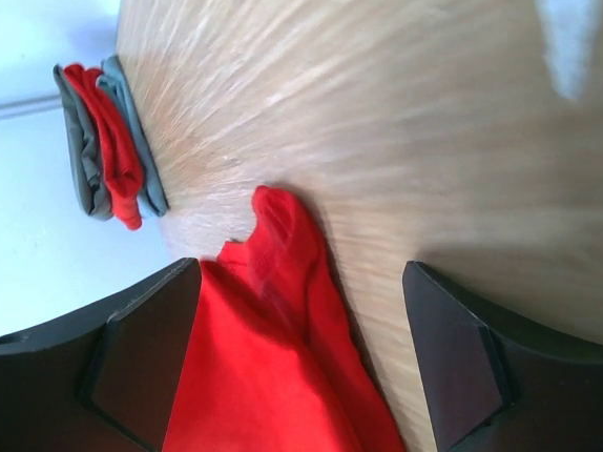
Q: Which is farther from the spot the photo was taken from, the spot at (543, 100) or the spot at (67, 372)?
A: The spot at (543, 100).
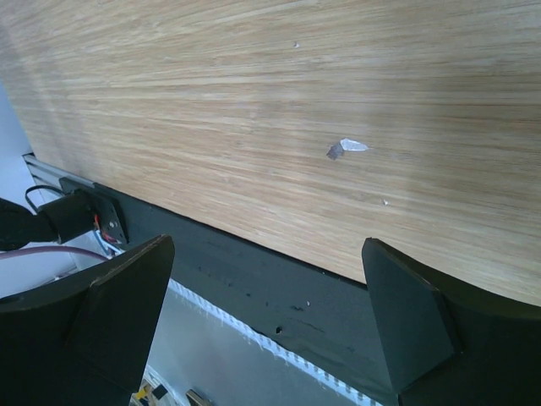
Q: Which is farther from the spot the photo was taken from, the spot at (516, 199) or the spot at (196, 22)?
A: The spot at (196, 22).
